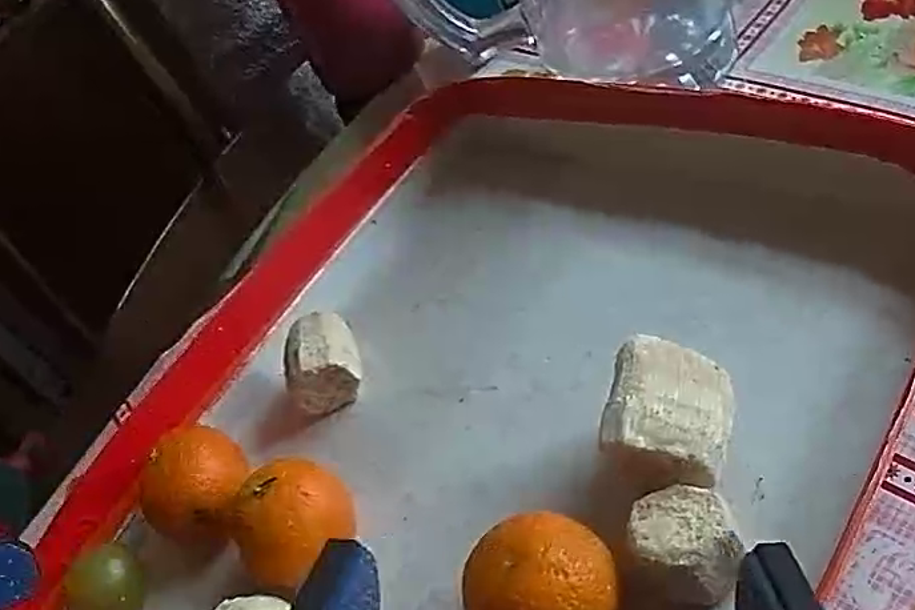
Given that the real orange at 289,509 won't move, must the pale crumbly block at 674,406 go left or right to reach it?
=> Left.
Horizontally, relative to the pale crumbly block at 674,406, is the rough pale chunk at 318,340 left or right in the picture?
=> Left.
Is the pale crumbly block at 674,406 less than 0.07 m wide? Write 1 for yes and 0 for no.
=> 1
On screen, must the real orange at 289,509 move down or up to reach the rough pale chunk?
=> Up.
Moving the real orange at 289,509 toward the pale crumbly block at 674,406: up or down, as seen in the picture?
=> Up.
